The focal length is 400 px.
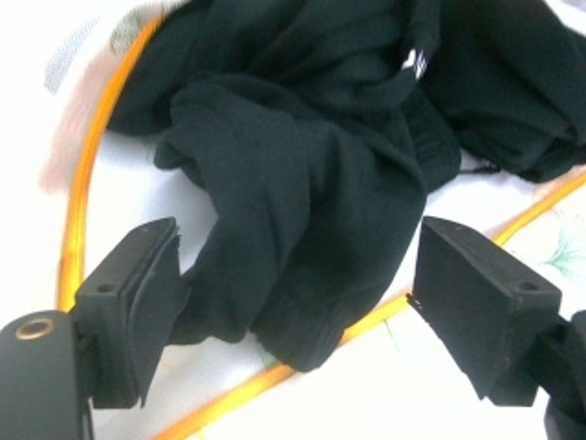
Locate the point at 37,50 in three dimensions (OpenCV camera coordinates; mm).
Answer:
(-116, -77, 170)

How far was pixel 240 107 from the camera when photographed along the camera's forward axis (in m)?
0.10

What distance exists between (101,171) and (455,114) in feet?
0.53

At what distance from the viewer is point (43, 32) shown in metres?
0.17

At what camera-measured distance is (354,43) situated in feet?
0.46

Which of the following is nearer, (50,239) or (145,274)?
(145,274)

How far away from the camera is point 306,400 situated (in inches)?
5.74

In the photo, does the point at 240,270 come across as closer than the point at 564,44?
Yes

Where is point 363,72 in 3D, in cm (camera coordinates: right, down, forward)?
(2.3, -5.0, 13.6)

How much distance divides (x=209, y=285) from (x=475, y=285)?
0.06m

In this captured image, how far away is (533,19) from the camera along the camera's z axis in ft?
0.54

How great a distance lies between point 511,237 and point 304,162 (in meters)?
0.14

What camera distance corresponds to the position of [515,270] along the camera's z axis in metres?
0.08

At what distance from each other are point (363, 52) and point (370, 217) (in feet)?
0.20

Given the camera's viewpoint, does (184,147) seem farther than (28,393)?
Yes

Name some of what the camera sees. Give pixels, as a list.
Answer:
- crumpled black cloth (330, 120)

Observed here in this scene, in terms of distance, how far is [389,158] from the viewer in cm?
13.0

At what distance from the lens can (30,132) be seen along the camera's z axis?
155 mm
